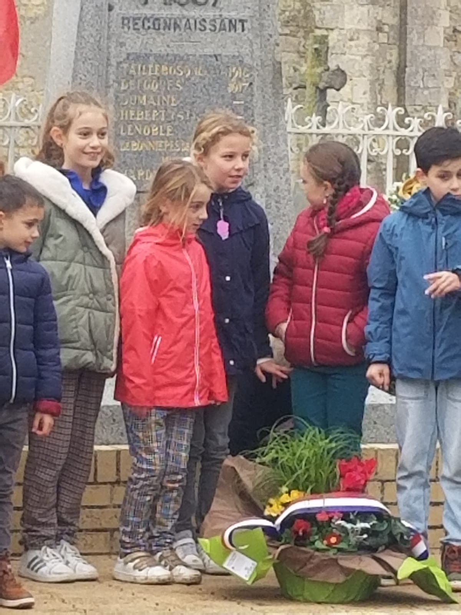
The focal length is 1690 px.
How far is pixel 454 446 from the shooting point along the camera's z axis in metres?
6.07

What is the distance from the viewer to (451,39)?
27672mm

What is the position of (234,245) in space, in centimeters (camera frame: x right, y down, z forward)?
(1, -23, 642)

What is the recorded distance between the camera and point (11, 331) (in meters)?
5.64

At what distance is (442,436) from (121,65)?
2642 mm

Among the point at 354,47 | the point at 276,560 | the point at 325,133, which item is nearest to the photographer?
the point at 276,560

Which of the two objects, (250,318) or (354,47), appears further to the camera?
(354,47)

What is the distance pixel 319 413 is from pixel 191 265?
79 cm

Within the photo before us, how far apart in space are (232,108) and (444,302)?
2.29 meters

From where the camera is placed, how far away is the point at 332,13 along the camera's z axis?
2652cm

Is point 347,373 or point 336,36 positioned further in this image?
point 336,36

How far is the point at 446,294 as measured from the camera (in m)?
5.96

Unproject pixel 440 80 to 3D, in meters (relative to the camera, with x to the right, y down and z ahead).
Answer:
(3.35, -3.61, 26.86)

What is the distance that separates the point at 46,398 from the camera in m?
5.70

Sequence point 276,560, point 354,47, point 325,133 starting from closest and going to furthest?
point 276,560, point 325,133, point 354,47

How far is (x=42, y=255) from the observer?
608cm

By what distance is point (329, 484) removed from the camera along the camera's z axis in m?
5.94

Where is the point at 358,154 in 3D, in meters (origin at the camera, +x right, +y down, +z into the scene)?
(0.88, -1.05, 11.65)

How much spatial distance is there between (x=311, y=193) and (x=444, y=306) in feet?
2.41

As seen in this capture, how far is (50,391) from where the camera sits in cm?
570

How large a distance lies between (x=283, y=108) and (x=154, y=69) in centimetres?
68

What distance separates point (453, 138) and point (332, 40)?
811 inches

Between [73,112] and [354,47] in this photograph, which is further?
[354,47]
